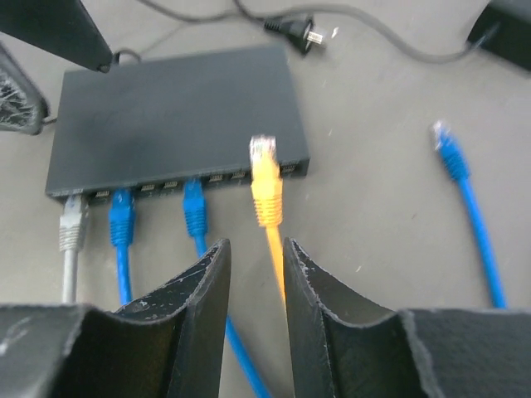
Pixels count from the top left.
Robot, how far are your fingertips from the plug at column 301, row 32?
17.8 centimetres
Align with the dark grey switch box at column 144, row 128: left or right?
left
5.3 centimetres forward along the gripper axis — would that still leave it short of the dark grey switch box at column 144, row 128? True or false?
true
